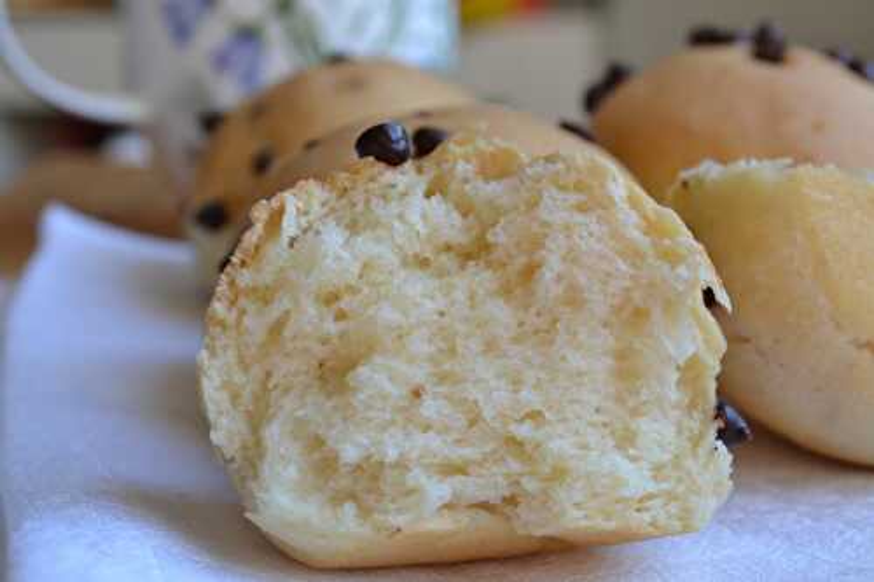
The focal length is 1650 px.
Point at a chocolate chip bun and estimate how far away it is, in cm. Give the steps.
Location: (467, 360)
Edges: (200, 366), (719, 355)
Size in pixels = √((719 − 200)² + (366 − 355)²) = 519 px
Physical size ≈ 7.7 cm
Distance = focal length × physical size ÷ size in pixels = 1650 × 7.7 ÷ 519 = 24.5 cm
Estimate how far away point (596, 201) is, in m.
0.242
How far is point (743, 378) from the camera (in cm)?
27.4
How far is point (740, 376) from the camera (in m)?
0.275
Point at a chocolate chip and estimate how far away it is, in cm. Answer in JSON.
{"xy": [385, 144], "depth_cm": 24.7}
